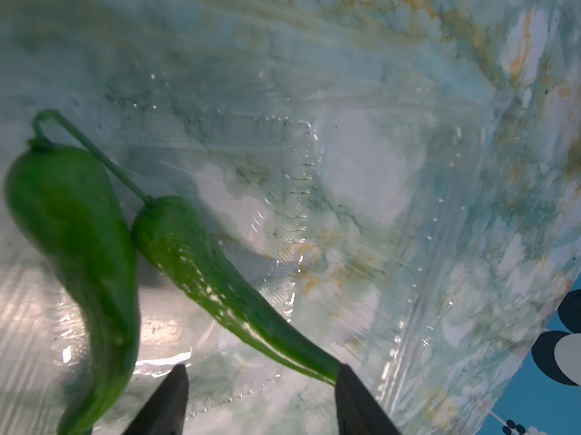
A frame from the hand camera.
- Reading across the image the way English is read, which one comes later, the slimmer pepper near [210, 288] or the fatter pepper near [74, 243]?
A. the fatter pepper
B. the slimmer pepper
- B
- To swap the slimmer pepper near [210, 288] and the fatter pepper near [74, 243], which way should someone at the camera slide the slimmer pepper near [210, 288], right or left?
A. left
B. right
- A
